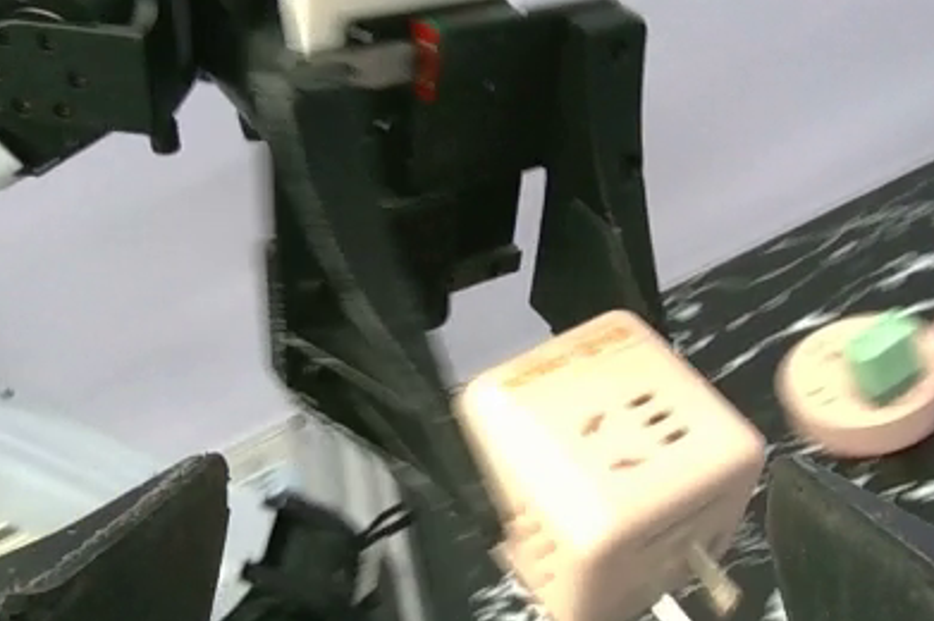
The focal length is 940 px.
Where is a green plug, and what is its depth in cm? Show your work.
Position in the image: (882, 354)
Edge pixels: (882, 316), (887, 402)
Span in pixels = sqrt((887 - 882)^2 + (402 - 316)^2) = 86 px
Actual span: about 5.3 cm
Depth = focal length * actual span / span in pixels = 940 * 5.3 / 86 = 57.9 cm
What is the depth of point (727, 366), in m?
0.69
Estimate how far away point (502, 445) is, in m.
0.22
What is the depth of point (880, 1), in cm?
75.0
